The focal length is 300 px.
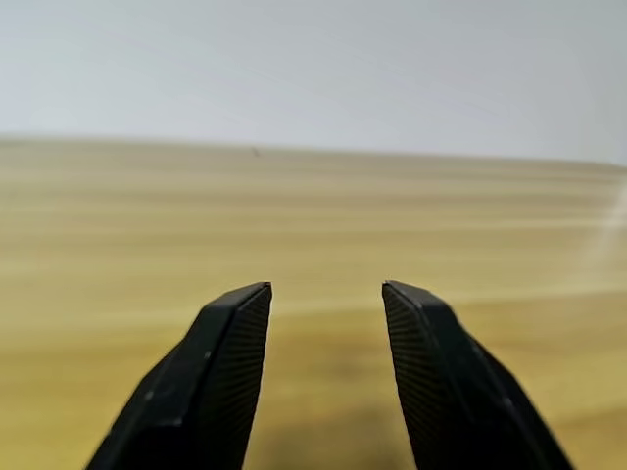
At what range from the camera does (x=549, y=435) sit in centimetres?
5.7

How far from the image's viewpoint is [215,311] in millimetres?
71

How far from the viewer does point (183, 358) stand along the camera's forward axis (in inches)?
2.35

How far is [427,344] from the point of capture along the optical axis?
6.4 cm

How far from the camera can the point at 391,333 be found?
3.59 inches
